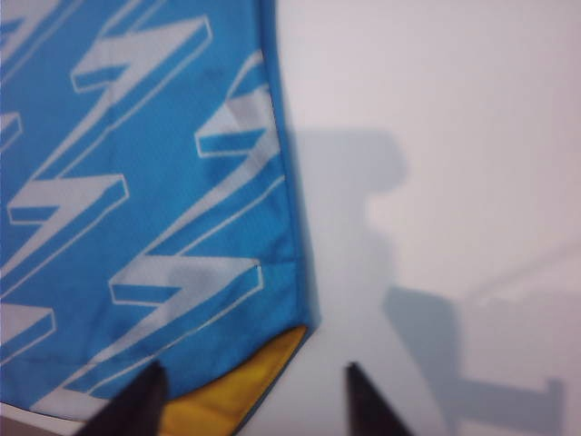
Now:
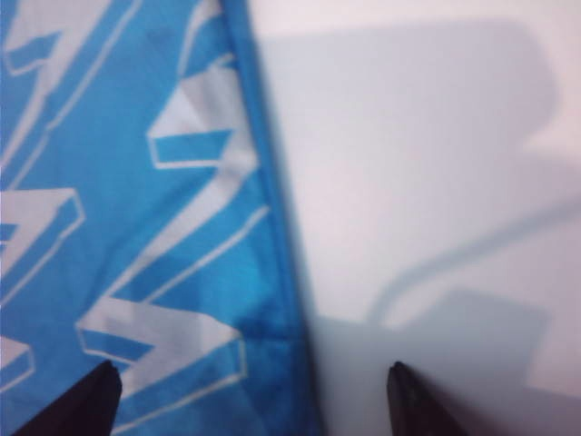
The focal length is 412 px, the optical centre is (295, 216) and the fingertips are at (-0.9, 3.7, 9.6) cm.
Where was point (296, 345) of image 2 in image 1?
[299, 263]
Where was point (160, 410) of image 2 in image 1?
[183, 336]
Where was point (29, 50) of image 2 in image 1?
[97, 75]
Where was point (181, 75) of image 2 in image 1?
[228, 97]
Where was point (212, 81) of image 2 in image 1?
[254, 100]
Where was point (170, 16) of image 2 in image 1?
[225, 61]
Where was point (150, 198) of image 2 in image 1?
[190, 178]
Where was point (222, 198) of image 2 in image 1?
[250, 174]
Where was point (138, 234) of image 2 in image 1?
[177, 205]
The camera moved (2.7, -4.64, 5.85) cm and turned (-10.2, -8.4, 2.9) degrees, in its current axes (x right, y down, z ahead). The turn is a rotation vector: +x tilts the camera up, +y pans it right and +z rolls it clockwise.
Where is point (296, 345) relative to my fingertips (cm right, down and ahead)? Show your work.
Match in image 1: (299, 263)
Lens distortion: small
Corrected for the turn = (299, 263) rotated by (10.2, 8.4, -2.9) degrees = (360, 188)
Parallax in y = 188 - 345 = -157 px
Pixels from centre = 188 - 216 = -28 px
Depth = (focal length * move down - pixels from centre * move ahead) / parallax = (412 * (-4.64) - (-28) * 5.85) / (-157) = (-1911.68 - (-163.8)) / (-157) = -1747.88 / (-157) = 11.1 cm
Right of the camera = (x - centre x) * depth / focal length = (296 - 295) * 11.1 / 412 = 0.0 cm
Down from the camera = (y - centre y) * depth / focal length = (345 - 216) * 11.1 / 412 = 3.5 cm
Offset = (right, down, depth) - fingertips = (0.0, 3.5, 11.1) - (-0.9, 3.7, 9.6) = (0.9, -0.2, 1.5) cm
Between the fingers? maybe
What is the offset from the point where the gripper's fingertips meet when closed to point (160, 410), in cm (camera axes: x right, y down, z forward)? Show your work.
Match in image 1: (183, 336)
Lens distortion: small
Corrected for the turn = (183, 336) rotated by (10.2, 8.4, -2.9) degrees = (253, 261)
Parallax in y = 261 - 410 = -149 px
Pixels from centre = 261 - 216 = 45 px
Depth = (focal length * move down - pixels from centre * move ahead) / parallax = (412 * (-4.64) - 45 * 5.85) / (-149) = (-1911.68 - 263.25) / (-149) = -2174.93 / (-149) = 14.6 cm
Right of the camera = (x - centre x) * depth / focal length = (160 - 295) * 14.6 / 412 = -4.8 cm
Down from the camera = (y - centre y) * depth / focal length = (410 - 216) * 14.6 / 412 = 6.9 cm
Offset = (right, down, depth) - fingertips = (-4.8, 6.9, 14.6) - (-0.9, 3.7, 9.6) = (-3.9, 3.2, 5.0) cm
Between the fingers? no
